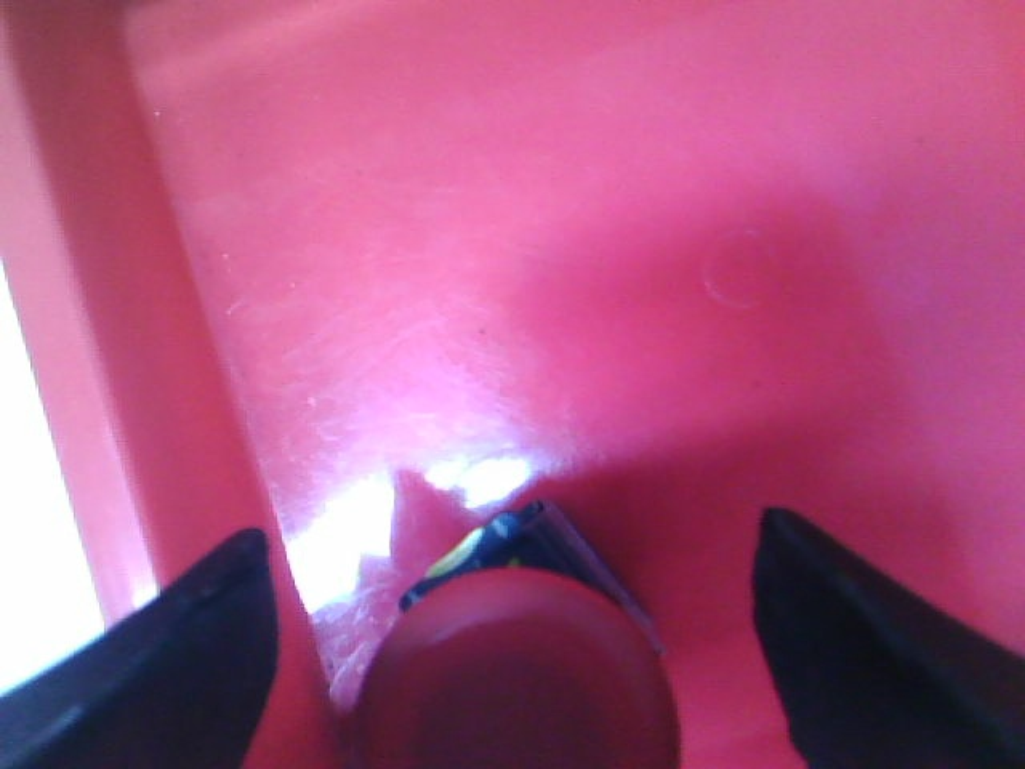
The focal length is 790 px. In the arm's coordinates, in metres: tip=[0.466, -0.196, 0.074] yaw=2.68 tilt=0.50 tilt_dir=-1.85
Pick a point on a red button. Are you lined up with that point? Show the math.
Red button: at (513, 681)
Spot straight below the gripper: (527, 582)
Error right in the image ≈ 0.001 m
Error up in the image ≈ -0.006 m
Image right, in the arm's axes = (cos(yaw), sin(yaw)) = (cos(2.68), sin(2.68)) = (-0.895, 0.445)
Image up, in the arm's axes = (-sin(yaw), cos(yaw)) = (-0.445, -0.895)
Move = error right × image right + error up × image up = 0.001 × (-0.895, 0.445) + (-0.006) × (-0.445, -0.895) = (0.002, 0.006) m
New position = tip + move = (0.466, -0.196) + (0.002, 0.006) = (0.468, -0.190) m
Length of the move = √(0.002² + 0.006²) = 0.006 m
Lined up (within 0.02 m)? 0.006 < 0.02, so yes
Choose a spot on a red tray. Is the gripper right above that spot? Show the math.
Red tray: at (561, 242)
Spot straight below the gripper: (527, 582)
Error right in the image ≈ 0.005 m
Error up in the image ≈ 0.065 m
Image right, in the arm's axes = (cos(yaw), sin(yaw)) = (cos(2.68), sin(2.68)) = (-0.895, 0.445)
Image up, in the arm's axes = (-sin(yaw), cos(yaw)) = (-0.445, -0.895)
Move = error right × image right + error up × image up = 0.005 × (-0.895, 0.445) + 0.065 × (-0.445, -0.895) = (-0.033, -0.056) m
New position = tip + move = (0.466, -0.196) + (-0.033, -0.056) = (0.433, -0.252) m
Length of the move = √((-0.033)² + (-0.056)²) = 0.065 m
Lined up (within 0.02 m)? 0.065 ≥ 0.02, so no
